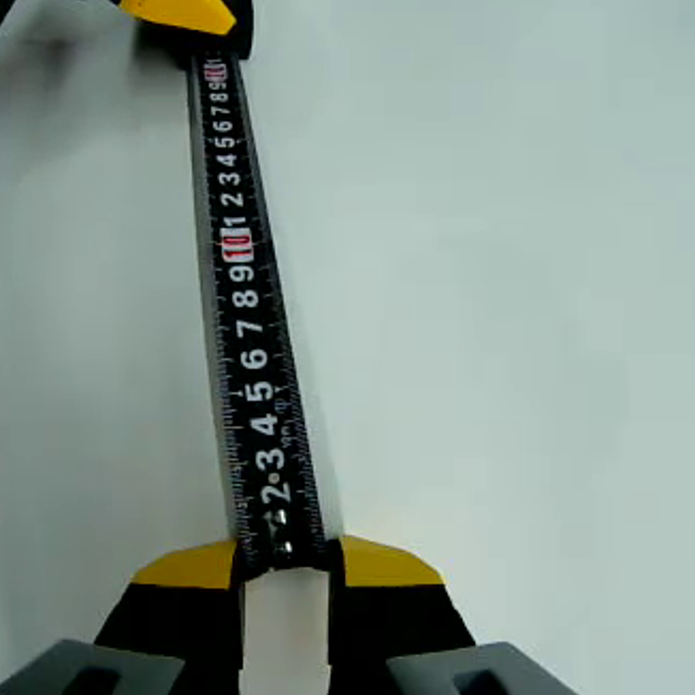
Measure the width of the black tape measure seen at (263,429) from the image.
Just about 0.021 metres.

How much distance separates the camera from the black tape measure seen at (263,429)?
Close to 0.116 metres.

